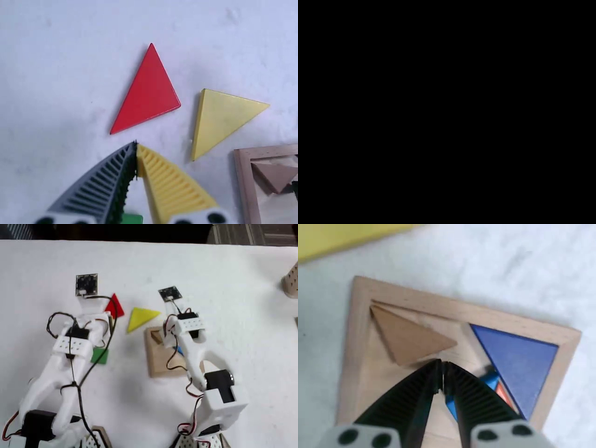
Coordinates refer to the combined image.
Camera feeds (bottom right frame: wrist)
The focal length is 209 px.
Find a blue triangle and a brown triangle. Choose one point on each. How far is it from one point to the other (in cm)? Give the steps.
Blue triangle: at (516, 359), depth: about 11.4 cm
Brown triangle: at (409, 336), depth: about 11.1 cm
Gap in the image plane: about 5.9 cm
Depth gap = 11.4 - 11.1 = 0.3 cm
Total distance = sqrt(gap in the image plane^2 + depth gap^2) = sqrt(5.9^2 + 0.3^2) = 5.9 cm
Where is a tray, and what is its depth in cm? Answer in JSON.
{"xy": [361, 327], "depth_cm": 10.9}
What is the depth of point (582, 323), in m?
0.115
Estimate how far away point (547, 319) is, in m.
0.114
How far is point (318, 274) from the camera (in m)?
0.109
